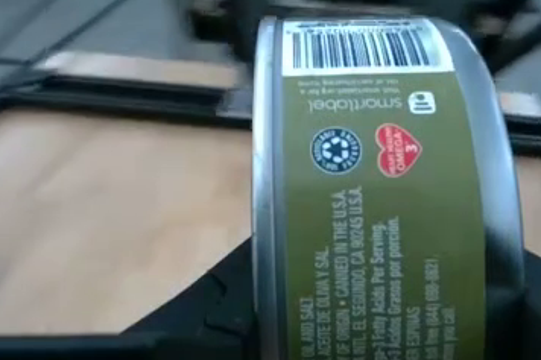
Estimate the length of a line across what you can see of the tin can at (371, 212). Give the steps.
Actual size ≈ 3.8 cm
Opposite edges: (254, 212), (518, 212)
Size in the image = 518 - 254 = 264 px
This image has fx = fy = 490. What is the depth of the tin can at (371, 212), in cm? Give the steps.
Distance from the camera = focal length * actual size / size in the image = 490 * 3.8 / 264 = 7.1 cm
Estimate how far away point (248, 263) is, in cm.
7.7
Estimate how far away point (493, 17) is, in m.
0.260
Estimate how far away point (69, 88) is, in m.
0.638
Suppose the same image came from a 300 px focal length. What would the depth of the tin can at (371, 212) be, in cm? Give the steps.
Distance from the camera = focal length * actual size / size in the image = 300 * 3.8 / 264 = 4.3 cm
